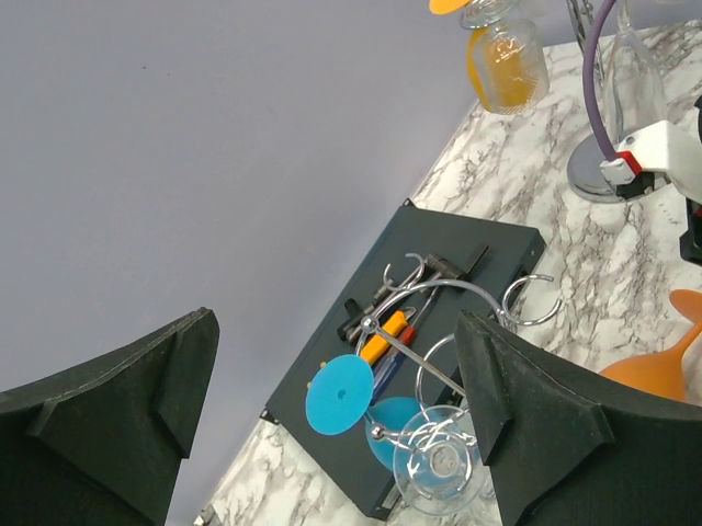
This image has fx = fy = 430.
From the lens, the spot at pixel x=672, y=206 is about 21.5 in away.
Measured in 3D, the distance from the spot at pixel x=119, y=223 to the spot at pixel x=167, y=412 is 22.3 in.
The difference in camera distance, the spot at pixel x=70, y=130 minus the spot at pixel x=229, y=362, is -7.9 in.
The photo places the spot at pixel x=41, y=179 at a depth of 20.9 in.
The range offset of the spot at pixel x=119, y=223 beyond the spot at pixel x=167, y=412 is 19.0 in.
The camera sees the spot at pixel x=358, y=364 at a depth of 15.5 in.
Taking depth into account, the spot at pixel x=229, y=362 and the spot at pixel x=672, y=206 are 27.4 in apart.
